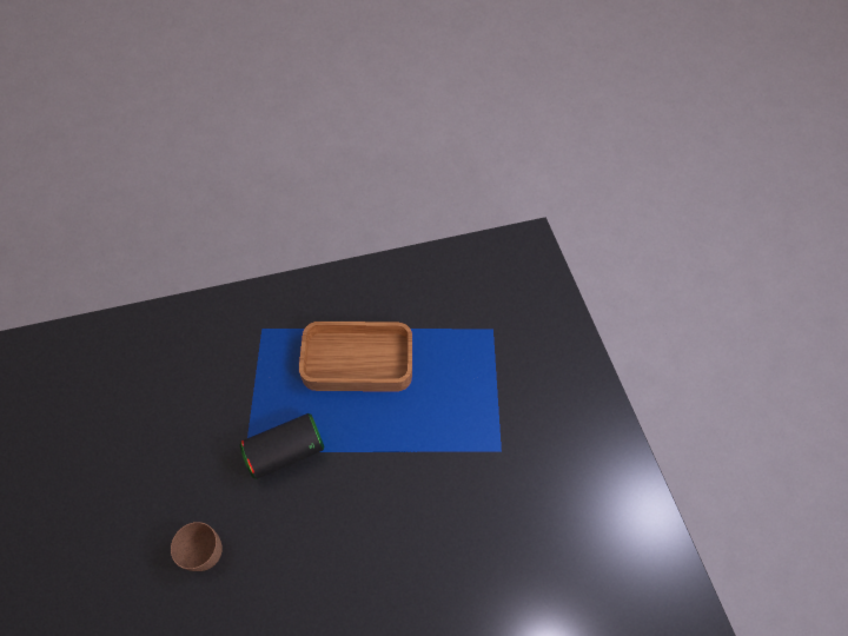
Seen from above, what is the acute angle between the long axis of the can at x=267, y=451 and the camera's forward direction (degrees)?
63
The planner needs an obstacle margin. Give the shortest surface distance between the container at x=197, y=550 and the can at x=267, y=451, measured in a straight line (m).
0.094
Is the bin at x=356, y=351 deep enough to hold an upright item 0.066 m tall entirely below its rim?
no
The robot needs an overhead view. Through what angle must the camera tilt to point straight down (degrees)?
30
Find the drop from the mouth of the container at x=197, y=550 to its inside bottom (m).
0.048
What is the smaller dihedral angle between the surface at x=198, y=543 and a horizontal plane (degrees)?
1
